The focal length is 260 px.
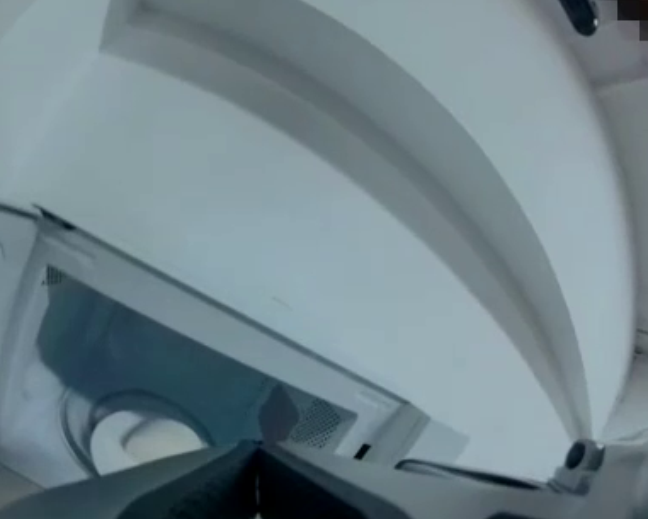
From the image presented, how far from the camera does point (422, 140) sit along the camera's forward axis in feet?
1.855

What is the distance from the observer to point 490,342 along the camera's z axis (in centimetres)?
77.8

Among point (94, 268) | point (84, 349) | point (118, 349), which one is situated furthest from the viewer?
point (118, 349)

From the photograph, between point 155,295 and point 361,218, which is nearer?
point 155,295

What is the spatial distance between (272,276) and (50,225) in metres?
0.381

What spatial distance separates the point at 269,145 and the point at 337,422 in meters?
0.479

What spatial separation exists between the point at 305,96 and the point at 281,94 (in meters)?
0.051

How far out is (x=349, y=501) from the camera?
0.047 metres

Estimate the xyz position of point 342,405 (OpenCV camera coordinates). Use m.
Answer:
(0.021, 0.124, 0.201)

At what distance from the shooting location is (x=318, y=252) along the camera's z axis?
51.9cm

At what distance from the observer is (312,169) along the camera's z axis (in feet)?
1.710

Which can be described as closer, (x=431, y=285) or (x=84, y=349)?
(x=84, y=349)

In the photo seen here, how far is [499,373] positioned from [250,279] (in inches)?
36.24

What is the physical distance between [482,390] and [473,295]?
0.349m

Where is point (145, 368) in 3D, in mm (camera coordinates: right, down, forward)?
(-287, 170, 324)

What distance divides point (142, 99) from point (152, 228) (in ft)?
0.854

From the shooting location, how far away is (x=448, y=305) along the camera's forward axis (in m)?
0.678

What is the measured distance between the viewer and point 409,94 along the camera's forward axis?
18.52 inches

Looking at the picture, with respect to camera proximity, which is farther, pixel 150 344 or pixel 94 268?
pixel 150 344

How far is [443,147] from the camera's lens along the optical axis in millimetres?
552

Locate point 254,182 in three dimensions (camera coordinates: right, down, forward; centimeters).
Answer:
(-12.5, -14.6, 47.1)

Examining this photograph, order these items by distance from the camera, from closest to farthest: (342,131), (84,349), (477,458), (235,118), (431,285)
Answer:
1. (84,349)
2. (235,118)
3. (342,131)
4. (431,285)
5. (477,458)

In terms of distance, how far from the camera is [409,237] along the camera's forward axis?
24.35 inches
